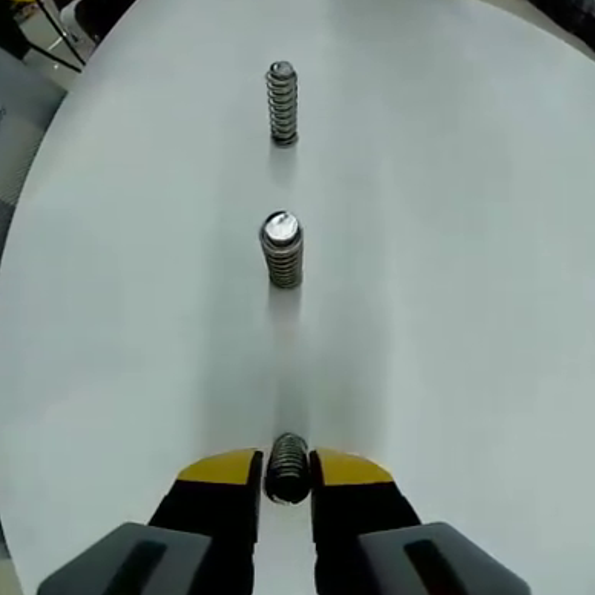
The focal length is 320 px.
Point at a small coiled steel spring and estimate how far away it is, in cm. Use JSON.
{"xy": [282, 235], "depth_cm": 10.8}
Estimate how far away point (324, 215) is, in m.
0.170
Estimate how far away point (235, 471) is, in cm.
9.4
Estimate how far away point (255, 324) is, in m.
0.160
